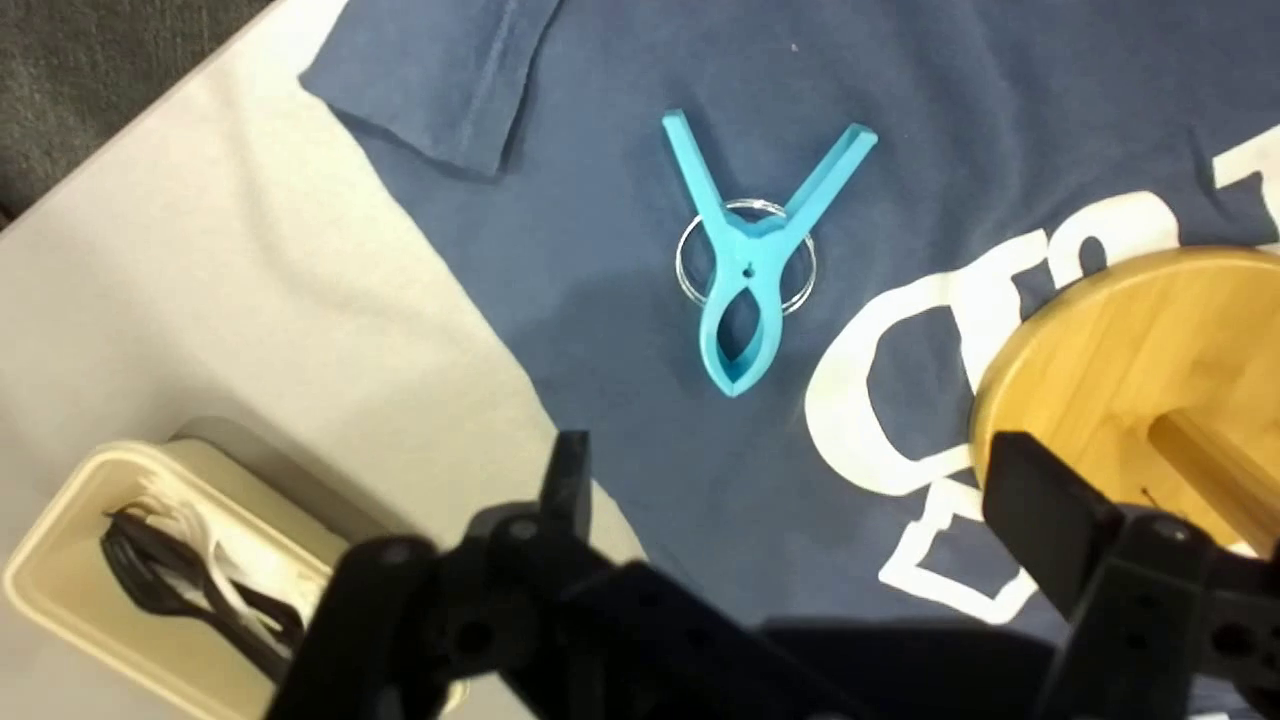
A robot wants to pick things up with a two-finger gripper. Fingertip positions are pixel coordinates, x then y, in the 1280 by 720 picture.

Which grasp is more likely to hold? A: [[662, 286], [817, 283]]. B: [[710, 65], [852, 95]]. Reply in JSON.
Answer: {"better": "A", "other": "finger_hits_object"}

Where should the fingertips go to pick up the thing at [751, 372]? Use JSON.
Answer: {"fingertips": [[684, 256], [805, 266]]}

